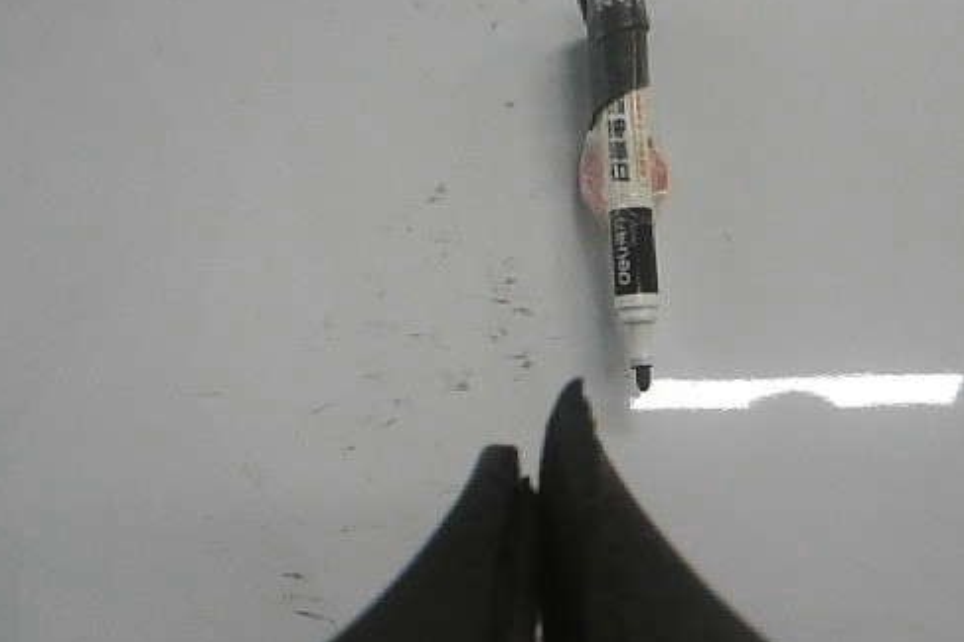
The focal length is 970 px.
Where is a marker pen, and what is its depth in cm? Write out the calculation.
Position in the image: (623, 166)
Edge pixels: (579, 179), (666, 179)
Span in the image = 666 - 579 = 87 px
Actual span ≈ 2.9 cm
Distance = focal length * actual span / span in the image = 970 * 2.9 / 87 = 32.3 cm
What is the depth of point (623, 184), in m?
0.311
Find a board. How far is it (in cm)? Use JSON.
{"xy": [153, 159], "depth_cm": 34.1}
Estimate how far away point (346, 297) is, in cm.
33.2
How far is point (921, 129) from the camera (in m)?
0.337
